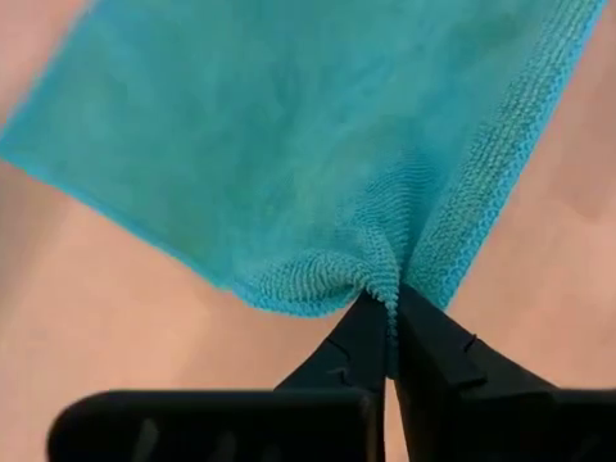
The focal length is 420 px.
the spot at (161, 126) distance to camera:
231mm.
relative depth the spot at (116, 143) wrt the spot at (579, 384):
-41mm.
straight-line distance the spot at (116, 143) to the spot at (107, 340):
108mm.
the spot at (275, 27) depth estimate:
236mm.
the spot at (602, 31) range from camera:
263mm.
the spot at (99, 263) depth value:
233mm.
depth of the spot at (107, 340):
235mm.
